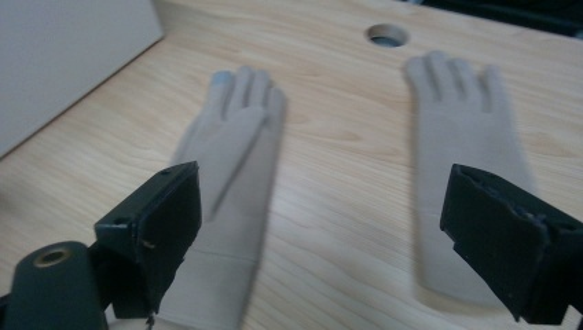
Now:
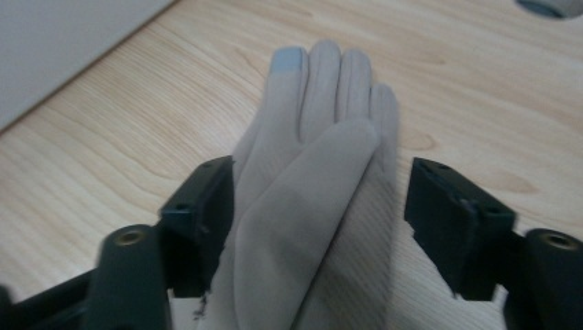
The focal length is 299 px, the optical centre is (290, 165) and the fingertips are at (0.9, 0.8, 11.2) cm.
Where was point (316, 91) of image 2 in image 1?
[237, 94]
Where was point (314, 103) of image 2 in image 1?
[233, 101]
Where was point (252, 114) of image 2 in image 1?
[198, 111]
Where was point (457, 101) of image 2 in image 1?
[324, 96]
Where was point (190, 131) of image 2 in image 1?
[161, 123]
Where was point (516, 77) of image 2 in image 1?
[361, 81]
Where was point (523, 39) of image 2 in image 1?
[368, 59]
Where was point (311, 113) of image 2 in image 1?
[231, 106]
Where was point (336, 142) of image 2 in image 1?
[241, 118]
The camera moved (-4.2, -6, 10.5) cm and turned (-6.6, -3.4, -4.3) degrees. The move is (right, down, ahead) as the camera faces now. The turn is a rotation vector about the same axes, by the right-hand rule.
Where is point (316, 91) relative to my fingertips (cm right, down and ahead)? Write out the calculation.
Same point in image 1: (237, 94)
Lens distortion: small
Without the rotation = (237, 94) rotated by (6.6, 3.4, 4.3) degrees = (260, 54)
Disparity in x = 260 − 316 = -56 px
Pixels from centre = 260 − 290 = -30 px
Depth = (focal length × move right − pixels from centre × move ahead) ÷ disparity = (299 × (-4.2) − (-30) × 10.5) ÷ (-56) = (-1255.8 − (-315)) ÷ (-56) = -940.8 ÷ (-56) = 16.8 cm
Right of the camera = (x − centre x) × depth ÷ focal length = (316 − 290) × 16.8 ÷ 299 = 1.5 cm
Down from the camera = (y − centre y) × depth ÷ focal length = (91 − 165) × 16.8 ÷ 299 = -4.2 cm
Offset = (right, down, depth) − fingertips = (1.5, -4.2, 16.8) − (0.9, 0.8, 11.2) = (0.6, -5.0, 5.6) cm
Between the fingers? no
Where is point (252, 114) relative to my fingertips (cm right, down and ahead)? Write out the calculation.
Same point in image 1: (198, 111)
Lens distortion: small
Without the rotation = (198, 111) rotated by (6.6, 3.4, 4.3) degrees = (220, 69)
Disparity in y = 69 − 114 = -45 px
Pixels from centre = 69 − 165 = -96 px
Depth = (focal length × move down − pixels from centre × move ahead) ÷ disparity = (299 × (-6) − (-96) × 10.5) ÷ (-45) = (-1794 − (-1008)) ÷ (-45) = -786 ÷ (-45) = 17.5 cm
Right of the camera = (x − centre x) × depth ÷ focal length = (252 − 290) × 17.5 ÷ 299 = -2.2 cm
Down from the camera = (y − centre y) × depth ÷ focal length = (114 − 165) × 17.5 ÷ 299 = -3.0 cm
Offset = (right, down, depth) − fingertips = (-2.2, -3.0, 17.5) − (0.9, 0.8, 11.2) = (-3.1, -3.8, 6.3) cm
Between the fingers? no
